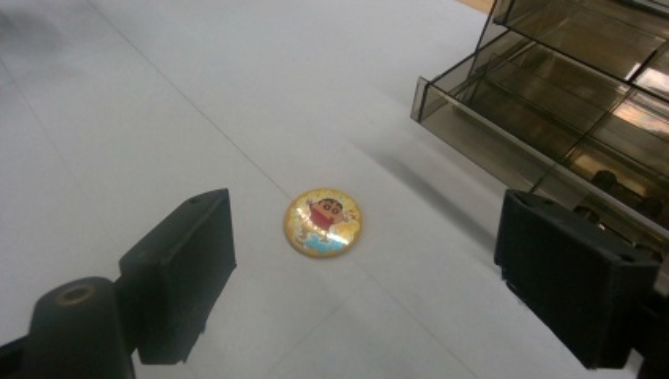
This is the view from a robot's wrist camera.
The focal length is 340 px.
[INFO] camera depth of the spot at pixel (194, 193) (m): 0.208
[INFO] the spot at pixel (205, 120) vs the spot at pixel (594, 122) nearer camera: spot at pixel (594, 122)
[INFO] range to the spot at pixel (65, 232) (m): 0.191
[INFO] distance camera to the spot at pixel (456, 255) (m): 0.189
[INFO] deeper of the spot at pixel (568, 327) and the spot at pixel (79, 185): spot at pixel (79, 185)
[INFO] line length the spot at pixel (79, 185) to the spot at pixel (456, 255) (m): 0.229
